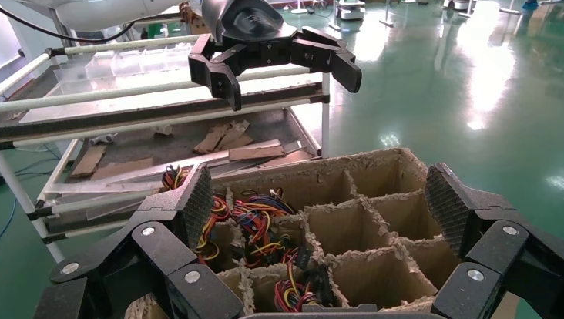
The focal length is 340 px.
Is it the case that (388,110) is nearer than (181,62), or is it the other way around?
(181,62)

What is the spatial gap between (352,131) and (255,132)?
124.3cm

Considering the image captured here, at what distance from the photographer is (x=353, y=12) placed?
20.009 ft

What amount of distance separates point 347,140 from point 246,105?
63.29 inches

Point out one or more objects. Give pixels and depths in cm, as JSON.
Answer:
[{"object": "brown divided carton", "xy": [367, 221], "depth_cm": 46.8}, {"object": "metal rack", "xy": [159, 121], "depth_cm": 110.9}]

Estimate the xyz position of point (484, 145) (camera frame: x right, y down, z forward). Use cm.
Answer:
(151.7, -10.7, 244.7)

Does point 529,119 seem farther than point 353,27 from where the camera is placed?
No

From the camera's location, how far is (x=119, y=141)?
1.74 metres

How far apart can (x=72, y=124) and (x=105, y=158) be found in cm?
57.7

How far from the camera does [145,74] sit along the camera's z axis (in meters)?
1.37

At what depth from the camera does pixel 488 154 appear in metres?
2.34

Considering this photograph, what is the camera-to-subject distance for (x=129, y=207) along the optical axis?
1313 mm

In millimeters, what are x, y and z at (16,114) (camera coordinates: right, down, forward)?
(-844, -144, 1092)

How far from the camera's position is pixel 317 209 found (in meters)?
0.46

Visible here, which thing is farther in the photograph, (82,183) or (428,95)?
(428,95)

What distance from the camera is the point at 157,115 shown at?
1107mm

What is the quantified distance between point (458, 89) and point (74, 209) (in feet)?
11.01

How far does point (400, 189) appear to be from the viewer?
54.6 centimetres
